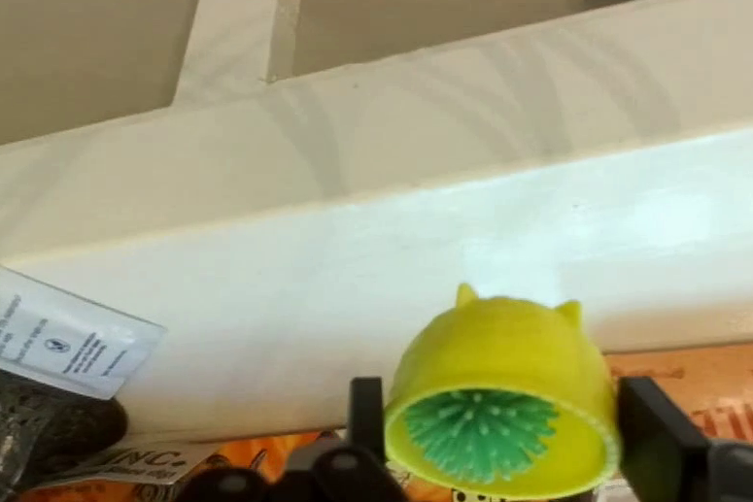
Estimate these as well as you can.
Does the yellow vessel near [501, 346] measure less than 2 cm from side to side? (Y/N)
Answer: N
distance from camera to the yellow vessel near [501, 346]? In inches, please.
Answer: 5.9 in
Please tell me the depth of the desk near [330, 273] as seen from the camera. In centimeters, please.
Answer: 24.5 cm
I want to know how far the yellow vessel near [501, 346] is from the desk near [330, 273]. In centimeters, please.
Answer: 10.7 cm
